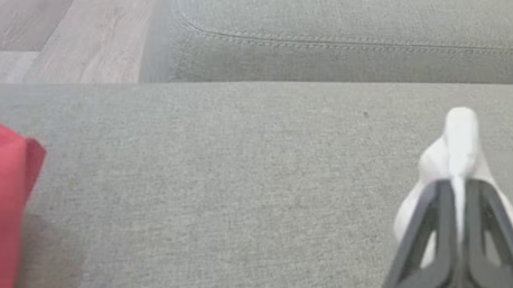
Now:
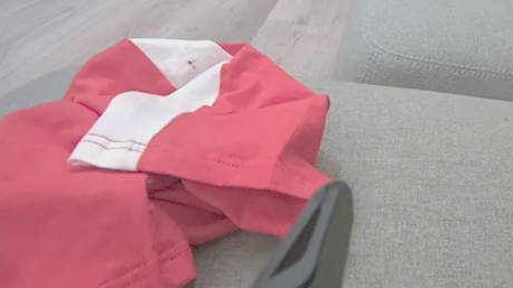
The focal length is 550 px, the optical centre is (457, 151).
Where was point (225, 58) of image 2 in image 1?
out of view
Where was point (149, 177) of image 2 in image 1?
out of view
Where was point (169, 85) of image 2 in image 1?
out of view
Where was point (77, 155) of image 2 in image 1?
out of view
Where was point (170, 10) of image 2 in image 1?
out of view
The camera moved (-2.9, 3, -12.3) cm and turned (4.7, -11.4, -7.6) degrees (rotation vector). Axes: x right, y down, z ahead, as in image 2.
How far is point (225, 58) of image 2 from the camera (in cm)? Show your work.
Same point in image 1: out of view, so can't triangulate
Depth ≈ 36.7 cm
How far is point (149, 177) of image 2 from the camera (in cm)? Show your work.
Same point in image 1: out of view, so can't triangulate
Depth ≈ 24.4 cm
